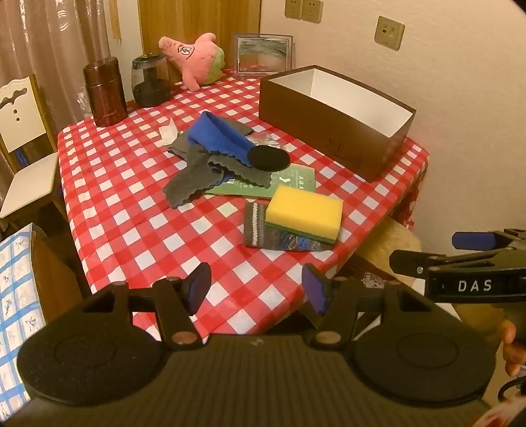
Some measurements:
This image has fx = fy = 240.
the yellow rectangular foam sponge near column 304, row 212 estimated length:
11.1 centimeters.
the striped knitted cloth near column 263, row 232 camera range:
36.7 centimeters.
